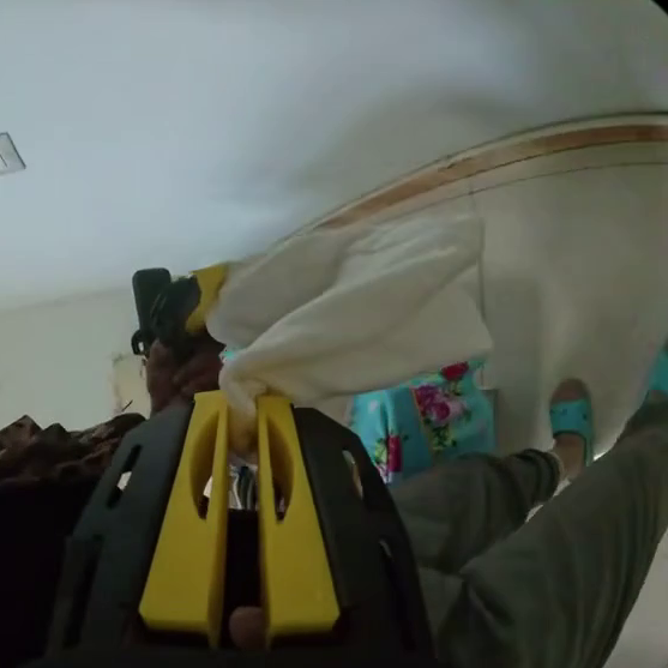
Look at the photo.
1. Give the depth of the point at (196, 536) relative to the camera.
5.9 centimeters
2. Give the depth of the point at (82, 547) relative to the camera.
4.8 centimeters
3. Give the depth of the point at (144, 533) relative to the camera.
5.5 centimeters
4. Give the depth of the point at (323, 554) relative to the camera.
6.2 centimeters
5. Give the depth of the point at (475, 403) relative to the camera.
73.4 centimeters
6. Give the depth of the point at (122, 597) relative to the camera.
4.1 centimeters
